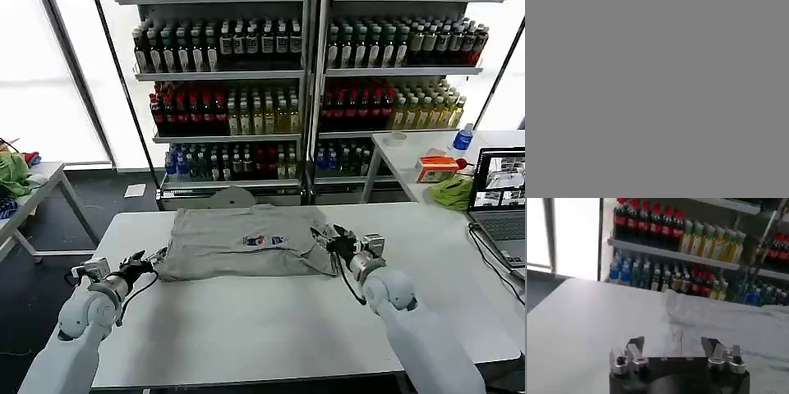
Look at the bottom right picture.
The distance from the shirt located at (737, 328) to pixel (685, 265) is forty-one inches.
Between pixel (685, 265) and the shirt located at (737, 328), the one more in the foreground is the shirt located at (737, 328).
Pixel (602, 312) sits thirteen inches from the camera.
Of pixel (536, 276) and pixel (748, 260), the more remote from the camera is pixel (536, 276).
Of pixel (561, 303) and pixel (733, 310), the one in front from the camera's view is pixel (561, 303).
The camera is separated from pixel (774, 321) by seventeen inches.
The straight-line distance between pixel (602, 312) and pixel (733, 310) is twelve inches.
